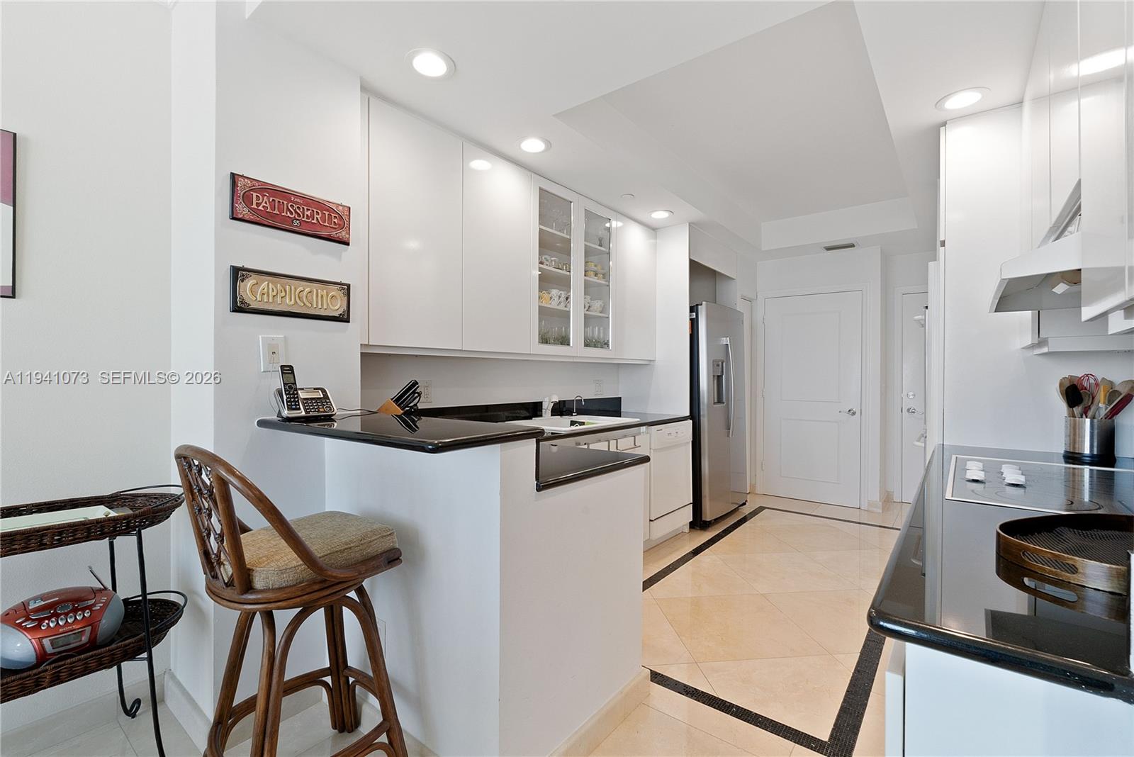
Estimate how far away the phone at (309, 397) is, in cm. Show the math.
Opposite edges: (277, 409), (336, 409)
Actual size across the view ≈ 20.1 cm
Apparent size = 336 - 277 = 59 px
Focal length ≈ 500 px
Depth = focal length * actual size / apparent size = 500 * 20.1 / 59 = 170.3 cm
